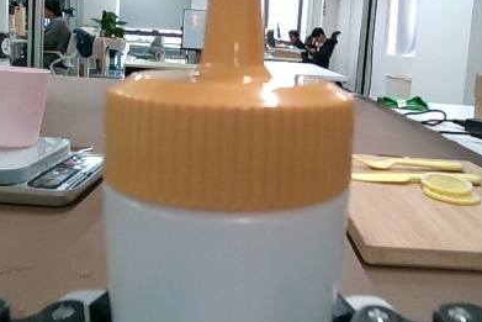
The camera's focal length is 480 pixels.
Measured in the wrist cam image, the orange nozzle cap @ [228, 103]'s vertical distance from the end effector's aim line is 6.7 cm up.
From the look of it, the orange nozzle cap @ [228, 103] is 8.8 cm from the camera.
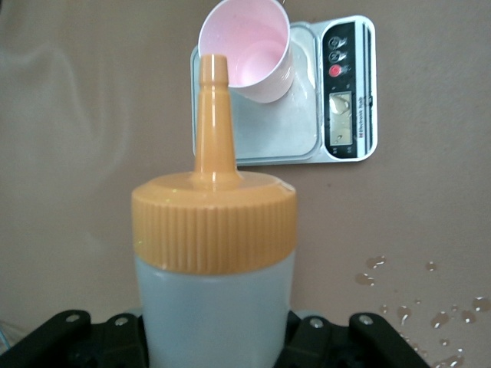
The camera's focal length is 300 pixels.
Measured in the wrist cam image, the sauce @ [215, 253]'s vertical distance from the end effector's aim line is 4.9 cm up.
From the look of it, the sauce @ [215, 253] is 8.5 cm from the camera.
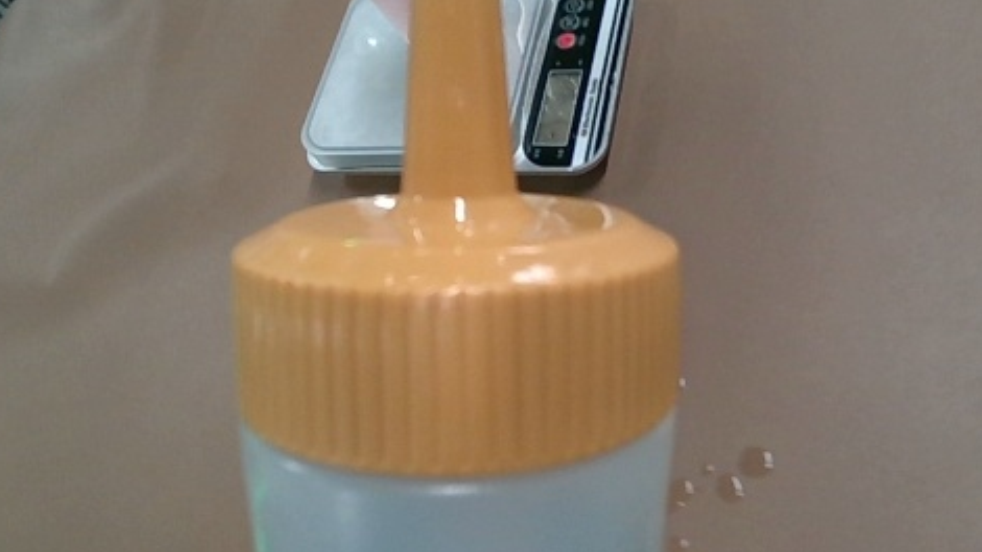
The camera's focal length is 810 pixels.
Measured in the wrist cam image, the sauce @ [460, 419]'s vertical distance from the end effector's aim line is 4.8 cm up.
From the look of it, the sauce @ [460, 419] is 8.9 cm from the camera.
